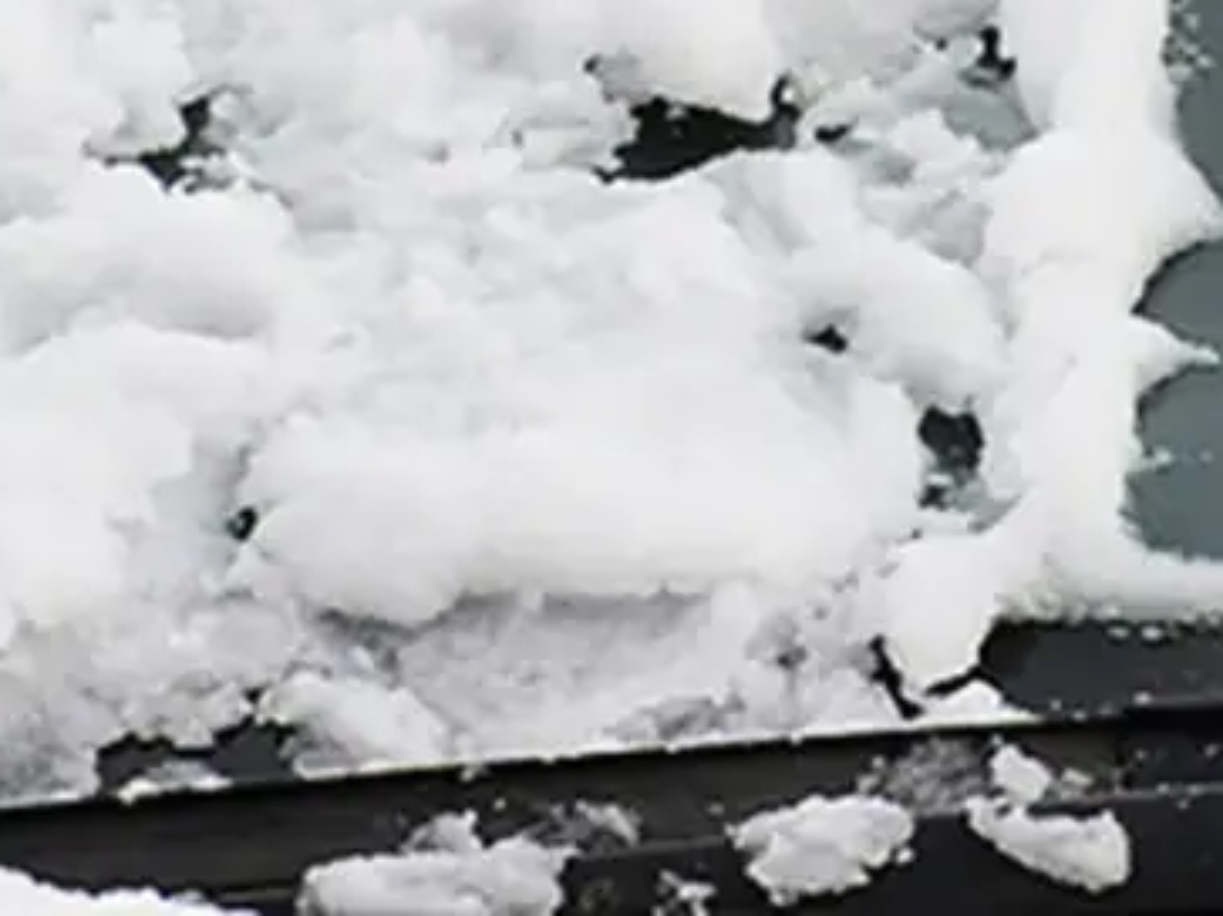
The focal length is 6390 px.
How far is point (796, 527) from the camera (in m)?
2.201
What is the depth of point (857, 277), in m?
2.295
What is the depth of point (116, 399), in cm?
222.8
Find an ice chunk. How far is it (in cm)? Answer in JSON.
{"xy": [823, 846], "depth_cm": 207.6}
